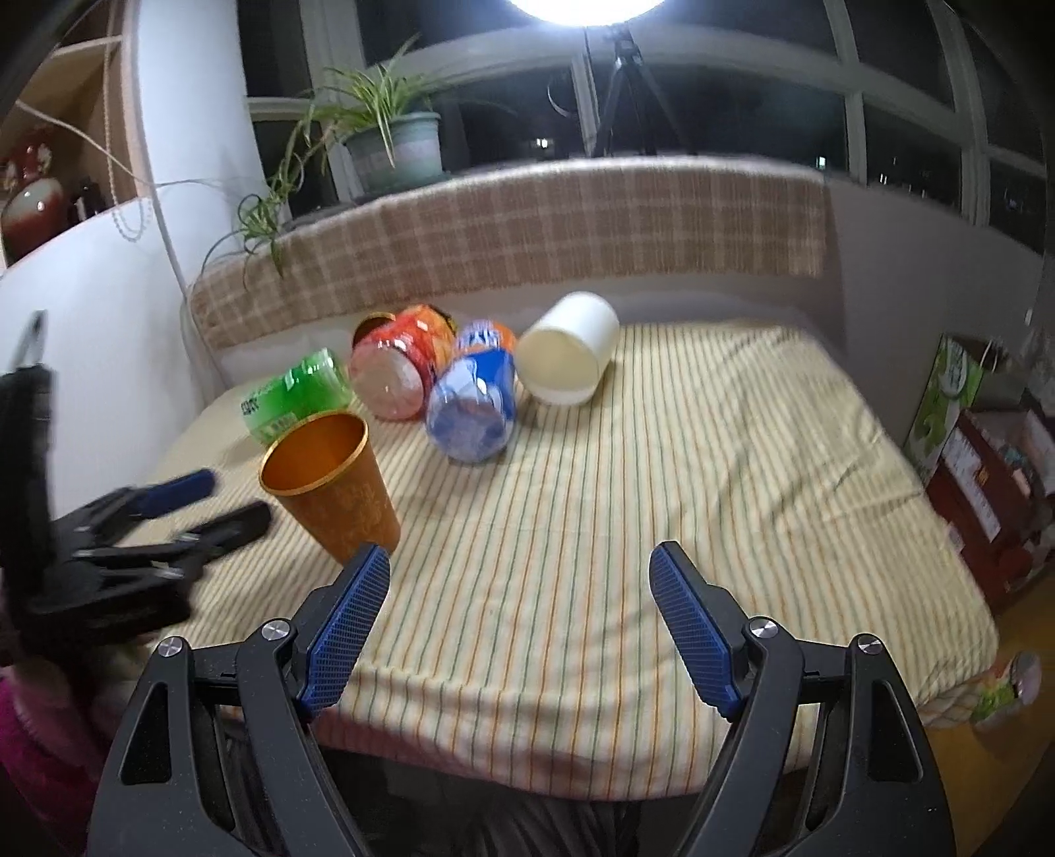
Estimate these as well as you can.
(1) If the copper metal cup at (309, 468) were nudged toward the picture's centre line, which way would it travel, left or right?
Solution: Right.
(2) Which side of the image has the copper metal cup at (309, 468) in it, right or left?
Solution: Left.
